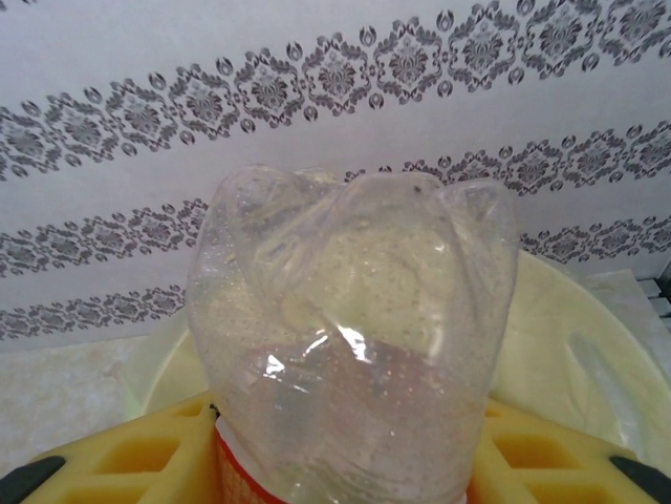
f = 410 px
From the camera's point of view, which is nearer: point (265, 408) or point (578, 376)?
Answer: point (265, 408)
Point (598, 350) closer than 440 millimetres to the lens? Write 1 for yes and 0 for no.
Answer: 1
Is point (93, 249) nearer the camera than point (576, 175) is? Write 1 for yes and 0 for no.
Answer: 0
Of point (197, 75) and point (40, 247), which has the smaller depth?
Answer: point (197, 75)
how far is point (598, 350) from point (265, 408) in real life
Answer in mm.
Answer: roughly 224 millimetres
